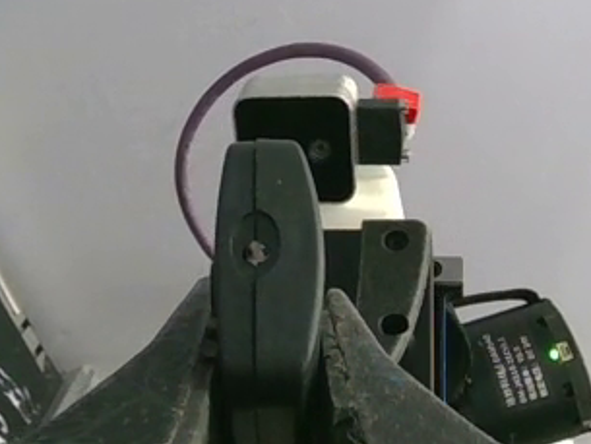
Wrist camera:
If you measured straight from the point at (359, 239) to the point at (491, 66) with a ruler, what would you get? 52.9 cm
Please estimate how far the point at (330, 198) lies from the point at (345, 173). 1.1 cm
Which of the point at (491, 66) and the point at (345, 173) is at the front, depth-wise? The point at (345, 173)
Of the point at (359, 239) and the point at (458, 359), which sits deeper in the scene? The point at (458, 359)
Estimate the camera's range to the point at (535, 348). 32.9 cm
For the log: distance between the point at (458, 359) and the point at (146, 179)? 52.9 cm
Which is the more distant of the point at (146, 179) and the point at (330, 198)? The point at (146, 179)
